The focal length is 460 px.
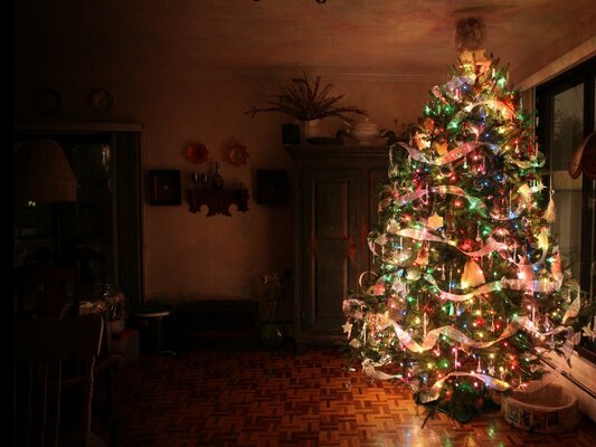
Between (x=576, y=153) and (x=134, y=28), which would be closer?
(x=576, y=153)

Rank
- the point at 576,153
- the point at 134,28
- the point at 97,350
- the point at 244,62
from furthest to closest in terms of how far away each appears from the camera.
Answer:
the point at 244,62 → the point at 134,28 → the point at 576,153 → the point at 97,350

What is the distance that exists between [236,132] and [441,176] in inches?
95.3

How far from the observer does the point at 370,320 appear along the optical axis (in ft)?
10.1

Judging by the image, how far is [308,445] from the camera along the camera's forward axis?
8.50 ft

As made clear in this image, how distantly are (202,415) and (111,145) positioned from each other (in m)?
2.78

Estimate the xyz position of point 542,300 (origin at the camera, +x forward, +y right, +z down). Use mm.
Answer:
(2729, 1454, 455)

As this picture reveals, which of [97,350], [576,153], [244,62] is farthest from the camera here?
[244,62]

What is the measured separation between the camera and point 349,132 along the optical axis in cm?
421

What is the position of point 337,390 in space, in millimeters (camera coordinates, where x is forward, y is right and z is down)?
(3353, 285, 1218)

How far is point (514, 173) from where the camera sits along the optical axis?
2.69 metres

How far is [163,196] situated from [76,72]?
4.73ft

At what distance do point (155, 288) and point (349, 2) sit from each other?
321 centimetres

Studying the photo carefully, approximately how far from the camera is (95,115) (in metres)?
4.51

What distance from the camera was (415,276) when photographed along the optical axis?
2.77 meters

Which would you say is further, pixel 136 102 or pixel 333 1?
pixel 136 102

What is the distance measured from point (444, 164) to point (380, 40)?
1.42 metres

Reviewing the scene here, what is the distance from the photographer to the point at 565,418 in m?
2.73

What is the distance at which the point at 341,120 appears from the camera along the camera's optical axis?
462cm

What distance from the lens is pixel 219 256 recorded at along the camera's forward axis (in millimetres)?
4640

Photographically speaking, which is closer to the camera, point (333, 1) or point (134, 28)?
point (333, 1)

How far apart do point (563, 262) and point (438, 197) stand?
0.87 m

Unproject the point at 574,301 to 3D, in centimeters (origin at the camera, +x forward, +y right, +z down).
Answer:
(274, 165, 46)
